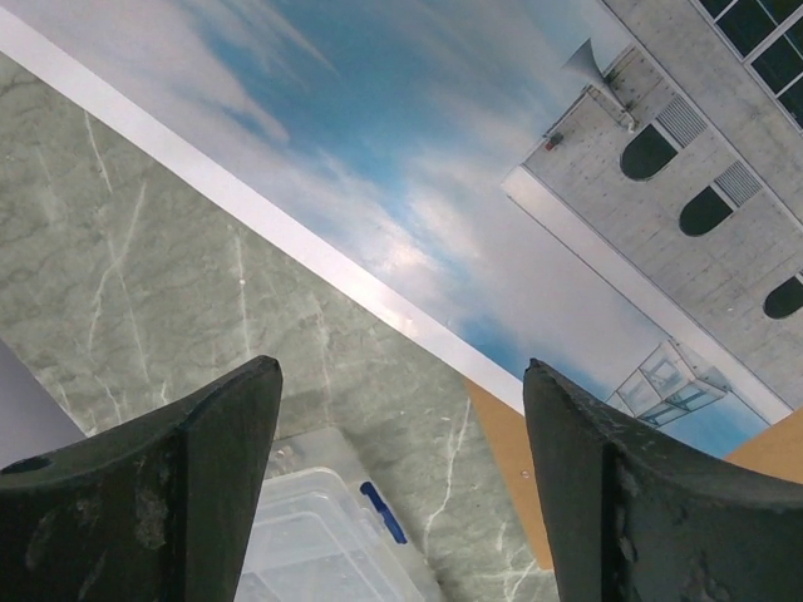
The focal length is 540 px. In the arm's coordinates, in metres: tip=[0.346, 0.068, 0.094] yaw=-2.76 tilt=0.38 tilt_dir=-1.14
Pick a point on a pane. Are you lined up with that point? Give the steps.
Pane: at (738, 28)
Spot straight below the gripper: (411, 250)
Gap right in the image ≈ 0.106 m
Gap up in the image ≈ 0.082 m
Image right, in the arm's axes = (cos(yaw), sin(yaw)) = (cos(-2.76), sin(-2.76)) = (-0.928, -0.372)
Image up, in the arm's axes = (-sin(yaw), cos(yaw)) = (0.372, -0.928)
Move = gap right * image right + gap up * image up = 0.106 * (-0.928, -0.372) + 0.082 * (0.372, -0.928) = (-0.068, -0.116) m
Target = tip + move = (0.346, 0.068) + (-0.068, -0.116) = (0.278, -0.048) m
Distance to move = sqrt((-0.068)^2 + (-0.116)^2) = 0.134 m
Lined up (within 0.02 m)? 0.134 >= 0.02, so no
